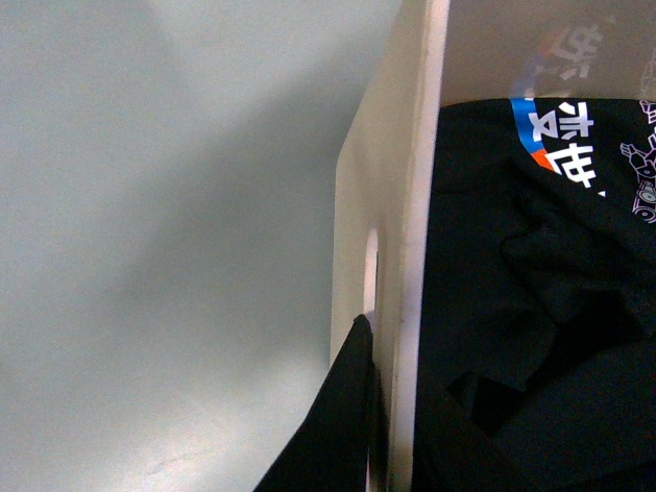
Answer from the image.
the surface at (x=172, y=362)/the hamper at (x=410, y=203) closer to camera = hamper at (x=410, y=203)
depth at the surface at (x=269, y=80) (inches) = 13.0
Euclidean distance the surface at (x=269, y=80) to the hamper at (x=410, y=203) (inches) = 11.8
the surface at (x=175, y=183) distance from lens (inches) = 12.4
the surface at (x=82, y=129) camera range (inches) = 12.4
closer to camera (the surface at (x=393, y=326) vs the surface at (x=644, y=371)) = surface at (x=393, y=326)
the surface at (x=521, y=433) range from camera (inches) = 8.8
